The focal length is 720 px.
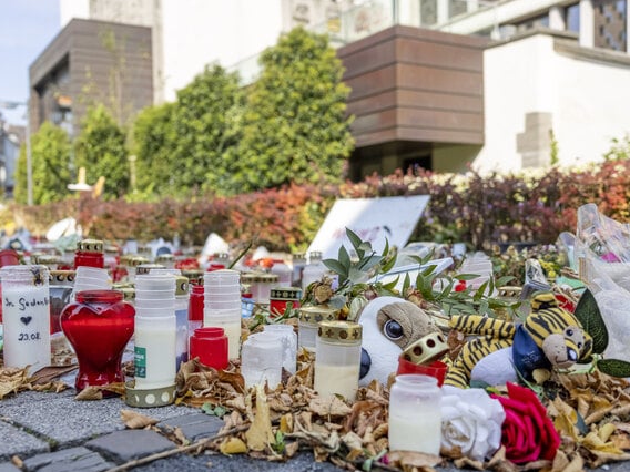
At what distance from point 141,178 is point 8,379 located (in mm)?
17095

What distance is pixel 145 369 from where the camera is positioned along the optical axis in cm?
256

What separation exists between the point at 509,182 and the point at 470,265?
3.16 m

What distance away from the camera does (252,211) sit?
1031 centimetres

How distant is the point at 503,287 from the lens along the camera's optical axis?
354cm

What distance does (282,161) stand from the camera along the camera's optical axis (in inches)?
523

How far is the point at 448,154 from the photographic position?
15.6 m

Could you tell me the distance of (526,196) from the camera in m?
6.79

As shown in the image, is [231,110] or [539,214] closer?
[539,214]

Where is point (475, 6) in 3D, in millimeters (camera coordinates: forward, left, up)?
(14568, -3137, 4522)

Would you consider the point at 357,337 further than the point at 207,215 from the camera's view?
No

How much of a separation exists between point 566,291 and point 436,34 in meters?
11.2

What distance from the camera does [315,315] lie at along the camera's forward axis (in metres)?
2.72

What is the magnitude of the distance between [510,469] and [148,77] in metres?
25.8

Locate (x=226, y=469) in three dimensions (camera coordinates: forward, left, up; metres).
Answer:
(1.96, 0.24, -0.65)

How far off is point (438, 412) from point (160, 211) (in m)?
10.6

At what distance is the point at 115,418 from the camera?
2.40 metres

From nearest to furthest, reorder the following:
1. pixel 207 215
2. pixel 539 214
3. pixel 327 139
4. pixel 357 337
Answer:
pixel 357 337 < pixel 539 214 < pixel 207 215 < pixel 327 139

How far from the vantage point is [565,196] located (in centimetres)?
651

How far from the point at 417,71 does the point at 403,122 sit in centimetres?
102

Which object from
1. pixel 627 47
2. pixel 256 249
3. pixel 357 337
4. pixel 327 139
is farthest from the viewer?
pixel 627 47

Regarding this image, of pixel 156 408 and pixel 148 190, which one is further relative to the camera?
pixel 148 190

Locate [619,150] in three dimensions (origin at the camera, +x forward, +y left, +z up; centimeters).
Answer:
(1249, -509, 143)
